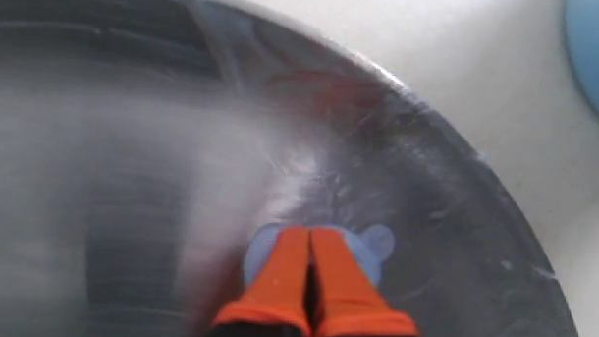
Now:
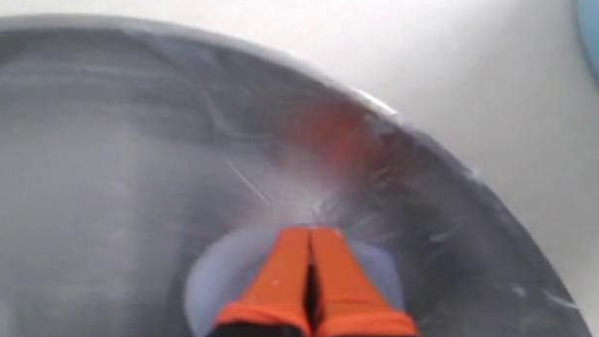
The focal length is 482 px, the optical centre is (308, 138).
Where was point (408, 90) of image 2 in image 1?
[419, 77]
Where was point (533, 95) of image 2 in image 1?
[524, 92]
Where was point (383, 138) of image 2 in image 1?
[400, 117]
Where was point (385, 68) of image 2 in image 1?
[400, 54]
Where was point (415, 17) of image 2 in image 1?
[430, 9]
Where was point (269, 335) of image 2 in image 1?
on the gripper
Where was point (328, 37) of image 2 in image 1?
[351, 19]
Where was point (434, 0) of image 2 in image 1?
out of view
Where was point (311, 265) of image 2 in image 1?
on the gripper
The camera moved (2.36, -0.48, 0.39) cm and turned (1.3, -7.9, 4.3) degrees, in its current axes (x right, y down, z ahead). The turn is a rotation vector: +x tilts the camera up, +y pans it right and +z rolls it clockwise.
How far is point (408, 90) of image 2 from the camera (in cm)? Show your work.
Same point in image 1: (419, 77)
Lens distortion: small
With the camera's turn undone = (419, 77) rotated by (-1.3, 7.9, -4.3) degrees = (486, 75)
Shift in x = 486 - 408 = 78 px
Pixels from centre = 486 - 308 = 178 px
Depth = (focal length * move right - pixels from centre * move ahead) / shift = (482 * 2.36 - 178 * 0.39) / 78 = (1137.52 - 69.42) / 78 = 1068.1 / 78 = 13.7 cm
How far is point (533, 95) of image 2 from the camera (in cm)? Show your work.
Same point in image 1: (524, 92)
Lens distortion: small
With the camera's turn undone = (524, 92) rotated by (-1.3, 7.9, -4.3) degrees = (605, 80)
Shift in x = 605 - 533 = 72 px
Pixels from centre = 605 - 308 = 297 px
Depth = (focal length * move right - pixels from centre * move ahead) / shift = (482 * 2.36 - 297 * 0.39) / 72 = (1137.52 - 115.83) / 72 = 1021.69 / 72 = 14.2 cm
